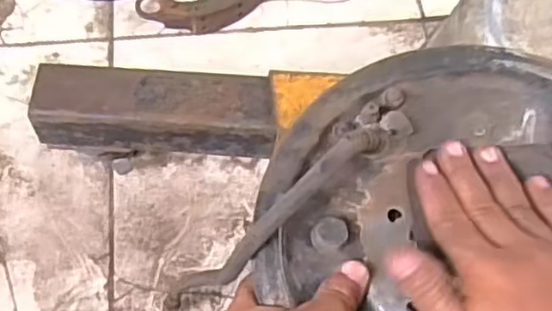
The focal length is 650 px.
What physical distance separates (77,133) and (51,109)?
41 millimetres

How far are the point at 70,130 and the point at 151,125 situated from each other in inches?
3.38

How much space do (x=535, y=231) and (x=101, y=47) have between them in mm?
590

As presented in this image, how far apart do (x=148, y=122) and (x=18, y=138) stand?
24.2 centimetres

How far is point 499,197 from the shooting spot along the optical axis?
0.41 m

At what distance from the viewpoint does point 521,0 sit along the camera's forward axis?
0.73 m

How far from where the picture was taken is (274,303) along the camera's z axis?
381 millimetres

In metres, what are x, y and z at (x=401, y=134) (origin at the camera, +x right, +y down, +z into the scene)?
(0.077, -0.013, 0.426)

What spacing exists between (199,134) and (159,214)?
0.516 feet

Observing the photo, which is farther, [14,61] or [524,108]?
[14,61]

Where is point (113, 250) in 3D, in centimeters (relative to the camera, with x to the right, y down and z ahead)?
(-18.1, 10.6, 69.9)

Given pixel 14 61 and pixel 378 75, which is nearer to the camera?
pixel 378 75

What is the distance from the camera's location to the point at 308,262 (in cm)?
39.9

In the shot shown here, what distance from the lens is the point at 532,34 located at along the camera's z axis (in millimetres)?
719

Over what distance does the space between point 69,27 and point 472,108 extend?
56.1cm

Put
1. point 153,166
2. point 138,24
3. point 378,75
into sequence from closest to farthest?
point 378,75, point 153,166, point 138,24

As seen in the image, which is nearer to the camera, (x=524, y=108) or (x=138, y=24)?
(x=524, y=108)

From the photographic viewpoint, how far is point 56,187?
72.3cm

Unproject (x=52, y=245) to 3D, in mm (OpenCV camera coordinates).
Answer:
(-250, 101, 695)

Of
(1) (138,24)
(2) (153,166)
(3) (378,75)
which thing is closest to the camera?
(3) (378,75)

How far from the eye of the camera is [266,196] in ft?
1.33

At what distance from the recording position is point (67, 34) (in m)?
0.81

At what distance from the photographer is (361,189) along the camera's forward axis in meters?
0.42
